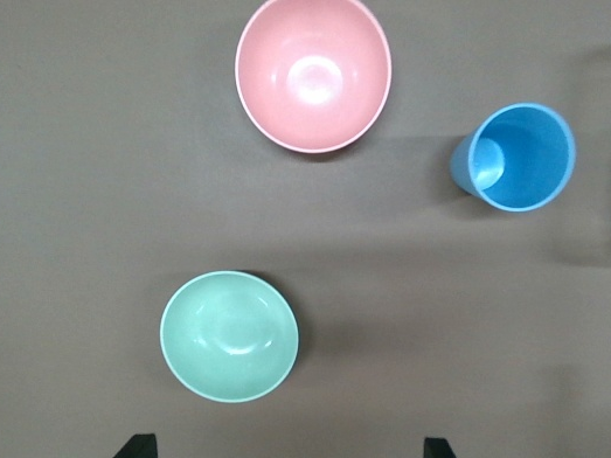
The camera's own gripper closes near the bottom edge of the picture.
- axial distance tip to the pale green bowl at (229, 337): 326 millimetres
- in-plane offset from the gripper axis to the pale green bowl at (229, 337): left 89 millimetres; down 38 millimetres
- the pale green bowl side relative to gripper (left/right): left
